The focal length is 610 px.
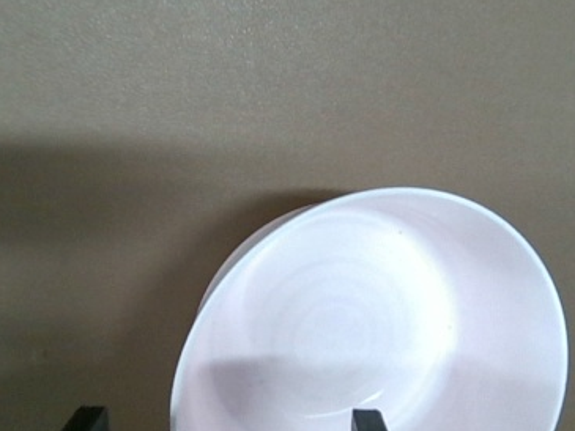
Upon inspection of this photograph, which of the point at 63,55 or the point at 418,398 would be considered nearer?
the point at 63,55

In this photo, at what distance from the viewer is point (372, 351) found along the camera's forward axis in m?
0.222

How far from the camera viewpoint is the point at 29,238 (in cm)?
18.3

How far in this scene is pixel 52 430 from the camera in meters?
0.199

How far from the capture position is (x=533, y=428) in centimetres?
19.5

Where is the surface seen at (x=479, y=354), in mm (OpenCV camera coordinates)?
(66, 48, 212)

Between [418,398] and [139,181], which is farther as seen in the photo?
[418,398]

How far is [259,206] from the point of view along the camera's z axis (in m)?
0.201

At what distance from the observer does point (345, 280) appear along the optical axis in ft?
0.701

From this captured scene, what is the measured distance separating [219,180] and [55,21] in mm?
67

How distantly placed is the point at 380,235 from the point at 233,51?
0.262 ft

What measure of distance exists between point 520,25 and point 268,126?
96 millimetres

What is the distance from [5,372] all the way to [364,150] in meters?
0.136

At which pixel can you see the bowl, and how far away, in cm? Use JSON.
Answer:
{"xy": [372, 307], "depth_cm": 21.8}

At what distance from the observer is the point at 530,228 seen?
23.1cm

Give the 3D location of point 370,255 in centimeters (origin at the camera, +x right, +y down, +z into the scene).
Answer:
(2.9, 1.4, 21.4)

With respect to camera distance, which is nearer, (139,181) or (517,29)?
(139,181)

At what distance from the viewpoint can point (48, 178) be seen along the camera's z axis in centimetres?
18.1
